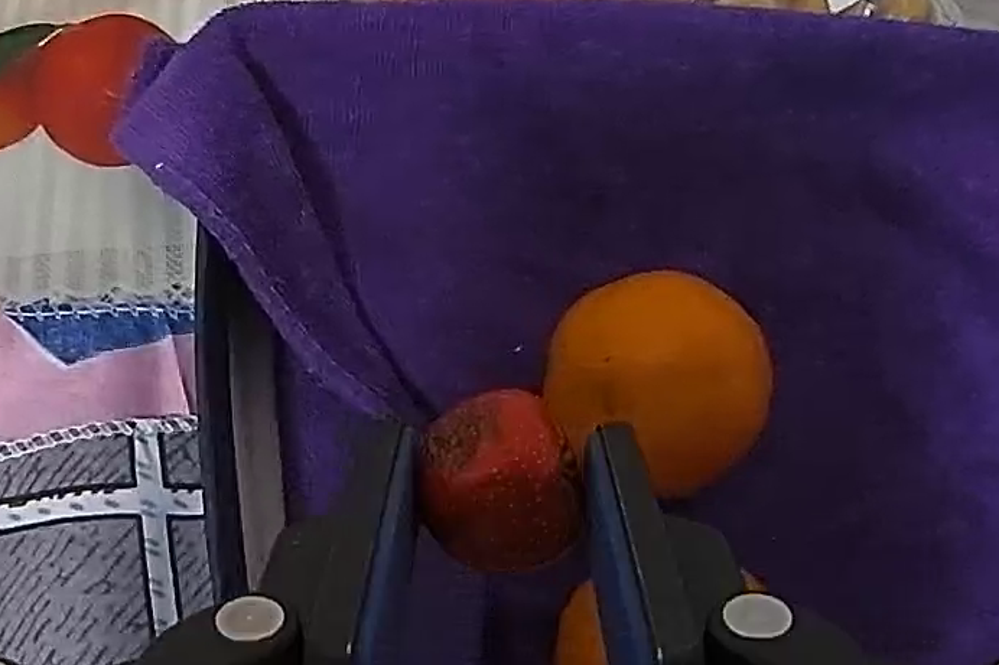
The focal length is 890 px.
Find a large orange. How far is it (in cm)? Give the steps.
Position in the image: (660, 352)
Edges: (560, 321), (760, 429)
Size in the image = sqrt((760 - 560)**2 + (429 - 321)**2) = 227 px
Physical size ~ 4.3 cm
Distance from the camera = focal length * physical size / size in the image = 890 * 4.3 / 227 = 16.9 cm
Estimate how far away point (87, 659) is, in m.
0.136
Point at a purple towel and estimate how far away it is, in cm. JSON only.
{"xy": [957, 482], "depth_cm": 19.1}
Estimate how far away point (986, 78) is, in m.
0.240
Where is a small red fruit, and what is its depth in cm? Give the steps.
Position in the image: (500, 501)
Edges: (479, 395), (514, 572)
Size in the image = sqrt((514 - 479)**2 + (572 - 395)**2) = 180 px
Physical size ~ 2.4 cm
Distance from the camera = focal length * physical size / size in the image = 890 * 2.4 / 180 = 11.9 cm
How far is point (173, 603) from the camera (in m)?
0.147
